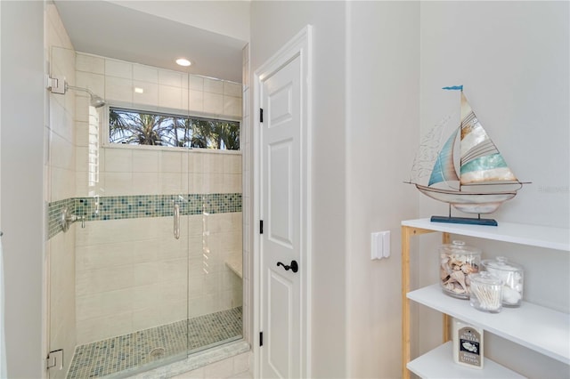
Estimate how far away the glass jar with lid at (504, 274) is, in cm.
99.7
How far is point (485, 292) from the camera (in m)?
0.955
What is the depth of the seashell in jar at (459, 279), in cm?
107.3
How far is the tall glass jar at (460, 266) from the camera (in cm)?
109.3
